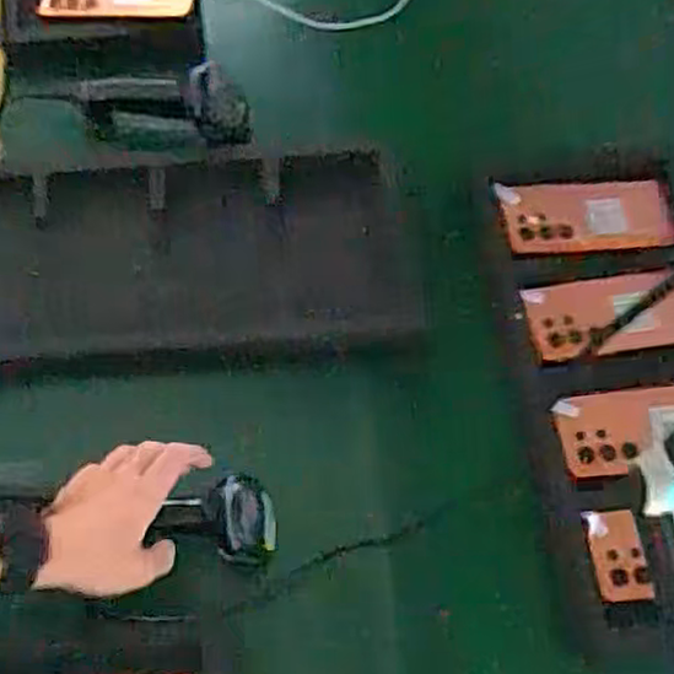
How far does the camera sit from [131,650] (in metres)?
0.66

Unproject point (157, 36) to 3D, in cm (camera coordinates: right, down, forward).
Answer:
(-20.6, -33.9, 98.0)

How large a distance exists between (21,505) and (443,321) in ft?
1.49

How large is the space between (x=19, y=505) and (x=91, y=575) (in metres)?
0.07

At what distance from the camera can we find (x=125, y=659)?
657 millimetres

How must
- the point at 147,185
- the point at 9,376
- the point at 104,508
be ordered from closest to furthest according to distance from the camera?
1. the point at 104,508
2. the point at 9,376
3. the point at 147,185

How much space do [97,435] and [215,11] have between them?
502 millimetres

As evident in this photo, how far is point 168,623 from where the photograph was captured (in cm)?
67.4

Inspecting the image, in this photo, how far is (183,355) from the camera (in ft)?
2.71

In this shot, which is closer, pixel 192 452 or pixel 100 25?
pixel 192 452

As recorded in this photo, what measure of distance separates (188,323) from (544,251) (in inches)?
14.68

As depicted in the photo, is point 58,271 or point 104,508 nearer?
point 104,508

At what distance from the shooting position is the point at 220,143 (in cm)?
93.8

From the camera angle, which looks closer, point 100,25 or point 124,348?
point 124,348

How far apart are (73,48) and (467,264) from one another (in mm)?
500

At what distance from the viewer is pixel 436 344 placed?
857mm

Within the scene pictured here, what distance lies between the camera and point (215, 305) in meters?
0.86

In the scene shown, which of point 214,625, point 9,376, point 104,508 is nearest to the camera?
point 104,508

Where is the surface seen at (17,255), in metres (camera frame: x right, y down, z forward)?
(-0.325, -0.082, 0.846)

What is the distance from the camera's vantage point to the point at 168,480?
60.9 cm

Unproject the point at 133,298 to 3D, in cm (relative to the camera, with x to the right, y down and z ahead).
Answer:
(-20.7, -3.8, 84.8)

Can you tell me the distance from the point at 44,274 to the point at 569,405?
0.53 metres

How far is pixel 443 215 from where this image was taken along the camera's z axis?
0.92 m
